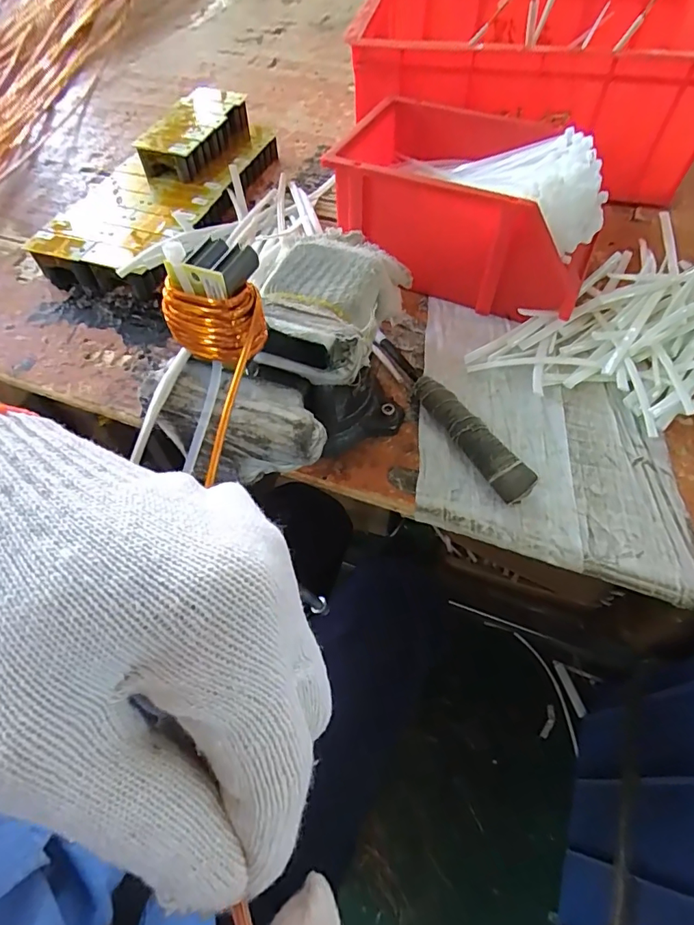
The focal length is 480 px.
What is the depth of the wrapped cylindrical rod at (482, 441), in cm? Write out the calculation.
Opposite edges: (415, 382), (528, 495)
True size ≈ 12.7 cm
Size in pixels = sqrt((528 - 415)^2 + (495 - 382)^2) = 160 px
Depth = focal length * true size / size in pixels = 480 * 12.7 / 160 = 38.1 cm
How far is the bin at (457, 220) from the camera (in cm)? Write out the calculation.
Opposite edges: (326, 152), (569, 315)
True size ≈ 29.0 cm
Size in pixels = sqrt((569 - 326)^2 + (315 - 152)^2) = 293 px
Depth = focal length * true size / size in pixels = 480 * 29.0 / 293 = 47.5 cm
